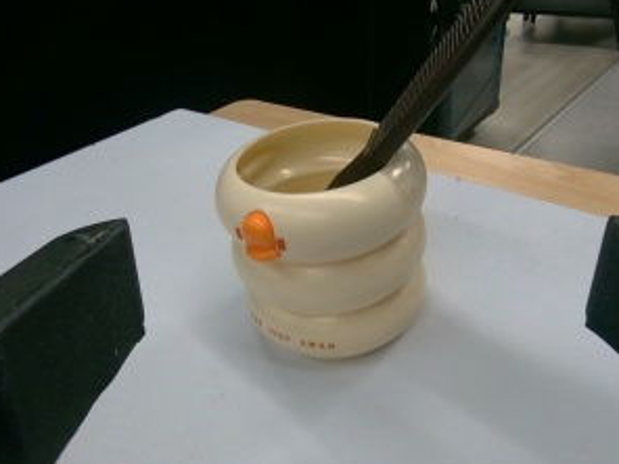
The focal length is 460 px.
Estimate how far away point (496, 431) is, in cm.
19.9
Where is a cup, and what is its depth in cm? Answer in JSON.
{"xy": [325, 243], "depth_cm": 19.1}
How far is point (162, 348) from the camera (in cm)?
26.1
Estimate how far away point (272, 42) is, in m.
1.413
